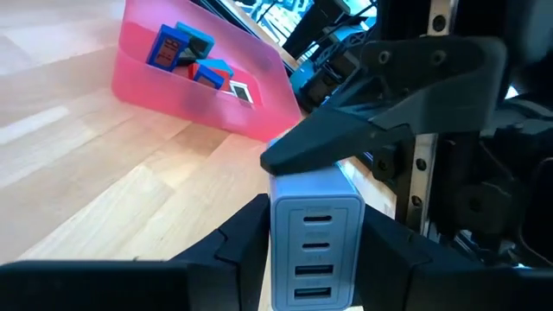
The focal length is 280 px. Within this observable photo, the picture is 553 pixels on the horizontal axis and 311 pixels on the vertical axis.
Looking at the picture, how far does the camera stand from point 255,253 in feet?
0.247

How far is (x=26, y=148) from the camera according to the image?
9.29 inches

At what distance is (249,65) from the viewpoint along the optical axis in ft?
1.726

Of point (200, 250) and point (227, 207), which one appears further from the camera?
point (227, 207)

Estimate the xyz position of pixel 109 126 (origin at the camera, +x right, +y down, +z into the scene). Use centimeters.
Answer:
(-18.0, -3.4, 29.5)

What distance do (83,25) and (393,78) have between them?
401mm

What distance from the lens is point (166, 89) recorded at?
0.319m

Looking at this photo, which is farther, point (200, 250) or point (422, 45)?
point (422, 45)

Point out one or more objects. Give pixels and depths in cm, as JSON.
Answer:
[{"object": "pale lilac-grey charger block", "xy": [315, 246], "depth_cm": 8.3}]

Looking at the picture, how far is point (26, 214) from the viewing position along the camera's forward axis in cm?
21.1

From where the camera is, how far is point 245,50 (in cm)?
50.4

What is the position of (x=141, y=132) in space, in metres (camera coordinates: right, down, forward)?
(-0.157, -0.029, 0.316)

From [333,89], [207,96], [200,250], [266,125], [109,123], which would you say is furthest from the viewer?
[333,89]

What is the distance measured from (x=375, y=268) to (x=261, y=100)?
1.511 ft

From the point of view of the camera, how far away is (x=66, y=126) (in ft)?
0.879

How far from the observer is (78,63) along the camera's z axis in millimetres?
315

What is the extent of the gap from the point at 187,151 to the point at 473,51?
30.8 cm

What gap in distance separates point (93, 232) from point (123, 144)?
0.099 metres
